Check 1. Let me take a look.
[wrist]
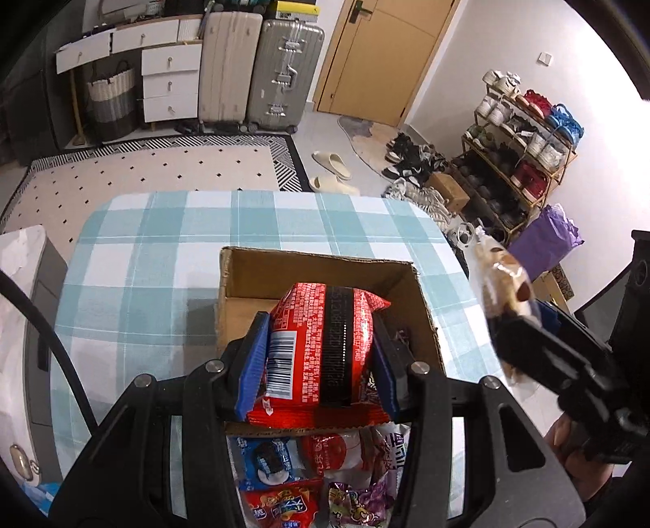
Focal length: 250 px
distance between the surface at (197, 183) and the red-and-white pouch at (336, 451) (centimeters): 114.4
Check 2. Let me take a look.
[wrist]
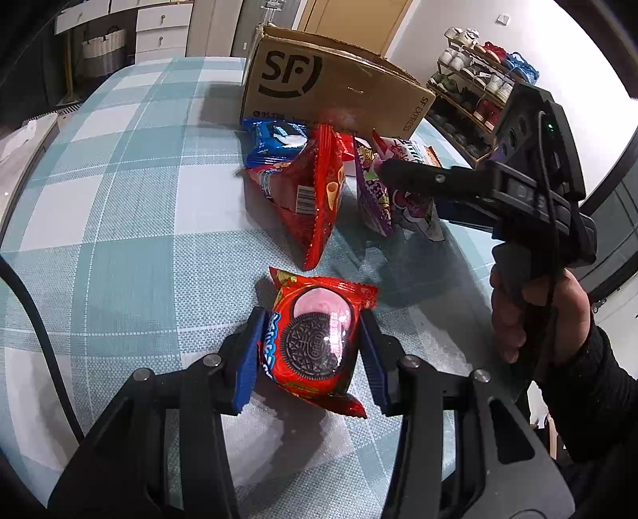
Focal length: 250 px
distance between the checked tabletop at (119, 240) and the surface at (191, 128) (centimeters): 14.8
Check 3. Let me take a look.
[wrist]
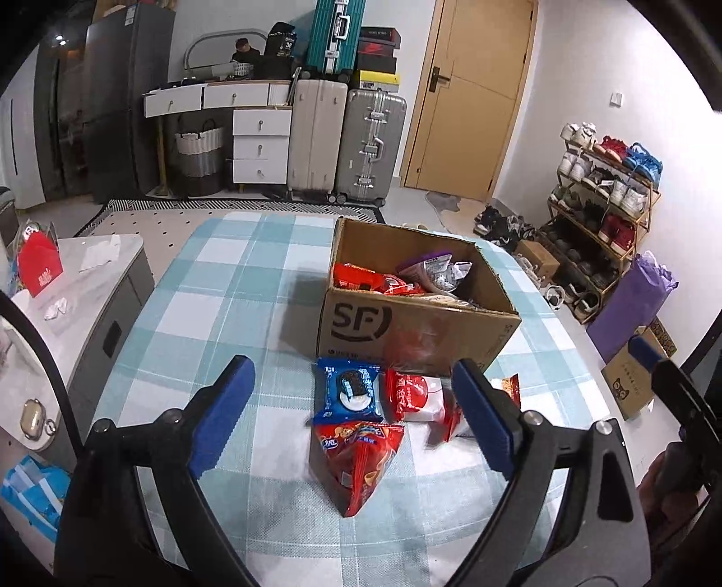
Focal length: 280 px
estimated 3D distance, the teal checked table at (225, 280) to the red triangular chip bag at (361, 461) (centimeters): 31.7
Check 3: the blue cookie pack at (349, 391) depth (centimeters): 25.1
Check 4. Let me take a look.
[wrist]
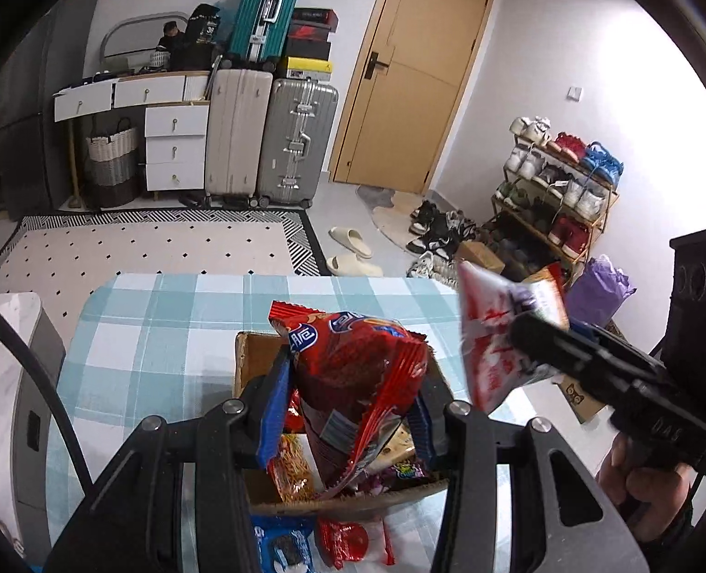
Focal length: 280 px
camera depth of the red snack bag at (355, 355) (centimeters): 9.2
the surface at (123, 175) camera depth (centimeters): 111.6
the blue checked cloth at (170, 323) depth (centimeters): 33.8
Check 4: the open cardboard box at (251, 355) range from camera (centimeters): 25.7
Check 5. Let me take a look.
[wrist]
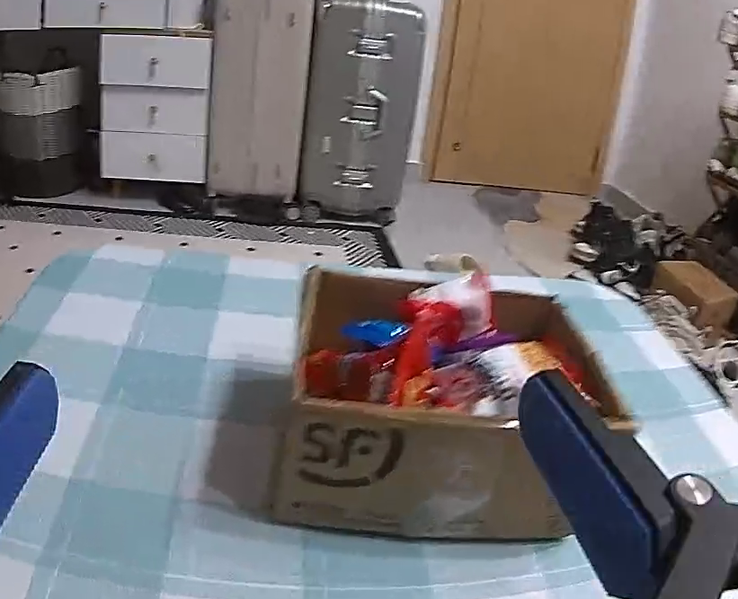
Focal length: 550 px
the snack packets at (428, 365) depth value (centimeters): 35.3
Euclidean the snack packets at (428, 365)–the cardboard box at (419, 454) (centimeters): 7.3
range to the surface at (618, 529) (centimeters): 8.0
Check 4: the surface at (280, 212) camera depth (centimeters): 156.2
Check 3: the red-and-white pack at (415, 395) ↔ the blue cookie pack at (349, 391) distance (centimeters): 6.8
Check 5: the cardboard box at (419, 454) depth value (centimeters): 29.5
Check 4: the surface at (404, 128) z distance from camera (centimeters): 202.6
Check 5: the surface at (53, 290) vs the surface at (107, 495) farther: surface at (53, 290)
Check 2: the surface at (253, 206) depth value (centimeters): 17.9
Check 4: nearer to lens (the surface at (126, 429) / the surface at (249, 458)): surface at (249, 458)
